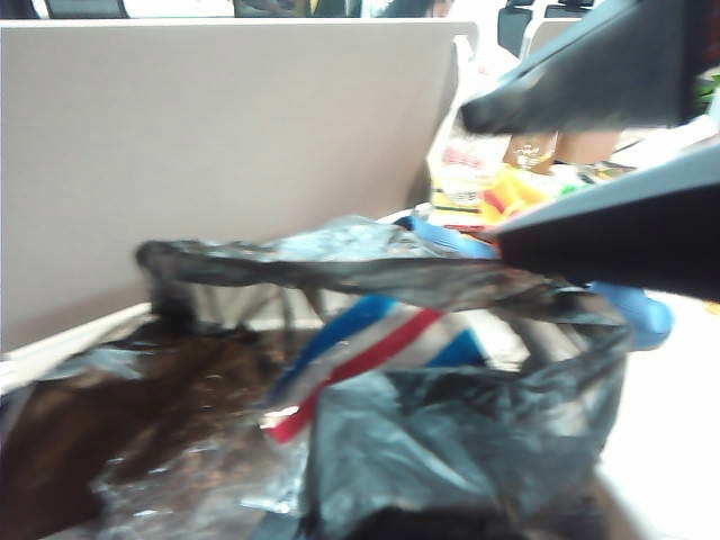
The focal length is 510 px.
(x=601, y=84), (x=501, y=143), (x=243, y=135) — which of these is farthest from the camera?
(x=501, y=143)

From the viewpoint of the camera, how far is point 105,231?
54.8 centimetres

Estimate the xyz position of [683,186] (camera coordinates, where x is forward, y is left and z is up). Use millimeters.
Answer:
(104, -64, 17)

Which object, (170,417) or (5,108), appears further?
(5,108)

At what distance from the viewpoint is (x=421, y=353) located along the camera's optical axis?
174 millimetres

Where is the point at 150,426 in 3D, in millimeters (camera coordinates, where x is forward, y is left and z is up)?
(206, 88, -62)

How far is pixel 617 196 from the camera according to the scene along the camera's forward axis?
112 millimetres

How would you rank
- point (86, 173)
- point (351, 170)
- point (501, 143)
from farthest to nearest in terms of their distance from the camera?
point (501, 143) → point (351, 170) → point (86, 173)

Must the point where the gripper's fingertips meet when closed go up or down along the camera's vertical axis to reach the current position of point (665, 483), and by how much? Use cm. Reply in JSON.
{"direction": "down", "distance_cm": 17.6}

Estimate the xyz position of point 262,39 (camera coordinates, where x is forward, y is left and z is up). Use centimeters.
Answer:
(58.8, 12.3, 26.5)

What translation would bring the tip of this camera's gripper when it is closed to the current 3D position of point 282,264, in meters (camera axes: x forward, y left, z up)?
(0.053, 0.016, 0.040)

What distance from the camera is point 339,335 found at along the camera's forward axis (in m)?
0.168

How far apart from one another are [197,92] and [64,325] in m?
0.292

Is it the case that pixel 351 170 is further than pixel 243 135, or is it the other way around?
pixel 351 170

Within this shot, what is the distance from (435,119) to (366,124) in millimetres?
184

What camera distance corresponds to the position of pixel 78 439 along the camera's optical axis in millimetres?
190

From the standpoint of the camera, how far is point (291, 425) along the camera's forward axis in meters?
0.167

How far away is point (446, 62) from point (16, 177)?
25.69 inches

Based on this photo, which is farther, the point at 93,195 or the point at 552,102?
the point at 93,195

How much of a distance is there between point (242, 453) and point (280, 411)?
32mm

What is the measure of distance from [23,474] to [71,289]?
1.399 feet

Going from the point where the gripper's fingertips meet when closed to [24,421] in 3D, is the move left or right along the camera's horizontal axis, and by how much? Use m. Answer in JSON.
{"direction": "left", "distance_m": 0.109}

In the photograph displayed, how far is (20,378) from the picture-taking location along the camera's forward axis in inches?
20.66

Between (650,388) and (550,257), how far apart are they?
62.1 centimetres

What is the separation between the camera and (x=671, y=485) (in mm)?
514

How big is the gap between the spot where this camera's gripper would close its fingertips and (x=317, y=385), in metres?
0.074

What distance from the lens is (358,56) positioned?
70.9cm
